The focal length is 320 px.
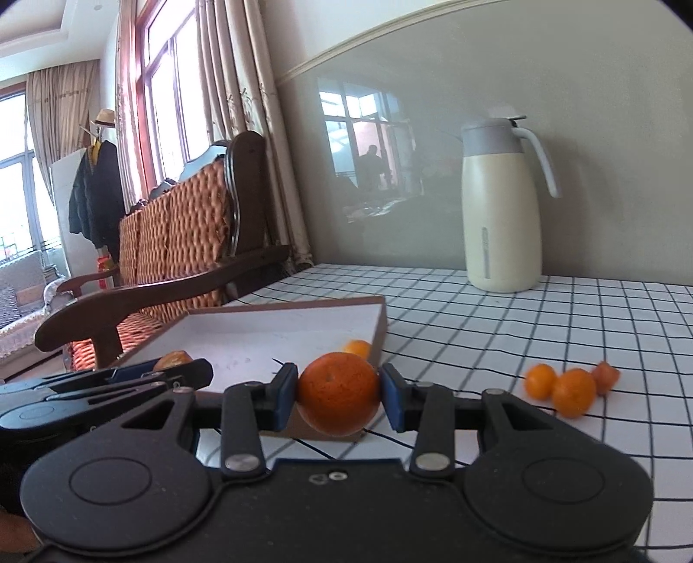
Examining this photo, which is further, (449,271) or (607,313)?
(449,271)

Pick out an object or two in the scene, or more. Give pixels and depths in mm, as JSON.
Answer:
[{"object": "cream jug", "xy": [503, 208], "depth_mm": 423}]

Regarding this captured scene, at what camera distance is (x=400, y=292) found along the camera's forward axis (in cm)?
55.6

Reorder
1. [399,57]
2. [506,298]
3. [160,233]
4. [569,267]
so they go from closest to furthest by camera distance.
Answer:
[506,298], [569,267], [399,57], [160,233]

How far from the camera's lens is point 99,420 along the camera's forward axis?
97 mm

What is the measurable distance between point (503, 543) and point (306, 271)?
0.789 metres

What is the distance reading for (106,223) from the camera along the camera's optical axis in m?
1.855

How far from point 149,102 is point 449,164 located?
2.120m

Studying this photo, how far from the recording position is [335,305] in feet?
1.426

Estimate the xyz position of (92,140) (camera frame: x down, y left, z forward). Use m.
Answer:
(-1.708, 2.732, 2.474)

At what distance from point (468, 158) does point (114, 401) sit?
1.700ft

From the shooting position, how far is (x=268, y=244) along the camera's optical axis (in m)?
0.895

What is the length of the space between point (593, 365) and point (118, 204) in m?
2.574

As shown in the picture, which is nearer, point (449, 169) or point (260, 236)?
point (449, 169)

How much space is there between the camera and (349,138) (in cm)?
71.4

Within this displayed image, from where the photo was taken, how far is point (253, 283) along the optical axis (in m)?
0.813

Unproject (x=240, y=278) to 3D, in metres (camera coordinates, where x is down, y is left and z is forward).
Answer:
(-0.043, 0.250, 0.782)

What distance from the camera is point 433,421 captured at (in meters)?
0.074
